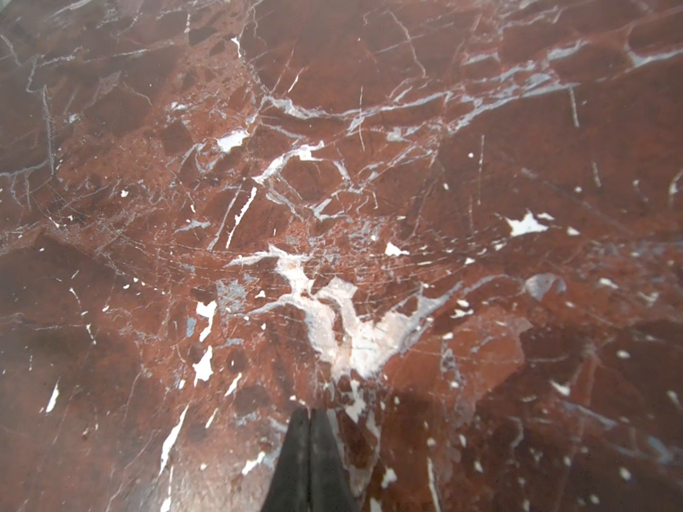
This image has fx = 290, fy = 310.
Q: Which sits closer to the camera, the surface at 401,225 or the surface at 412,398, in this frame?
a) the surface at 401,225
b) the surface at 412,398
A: b
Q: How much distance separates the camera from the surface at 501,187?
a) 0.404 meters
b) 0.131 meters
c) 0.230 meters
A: b
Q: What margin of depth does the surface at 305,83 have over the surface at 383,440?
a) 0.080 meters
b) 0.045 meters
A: a
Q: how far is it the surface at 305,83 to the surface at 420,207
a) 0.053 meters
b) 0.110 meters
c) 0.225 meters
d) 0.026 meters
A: b
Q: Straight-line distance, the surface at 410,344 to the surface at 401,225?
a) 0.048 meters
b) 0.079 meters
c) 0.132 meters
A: a
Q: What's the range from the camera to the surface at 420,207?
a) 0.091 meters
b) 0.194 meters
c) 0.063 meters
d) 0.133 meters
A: d
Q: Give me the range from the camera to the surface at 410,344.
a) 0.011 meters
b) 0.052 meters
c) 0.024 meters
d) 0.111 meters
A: d
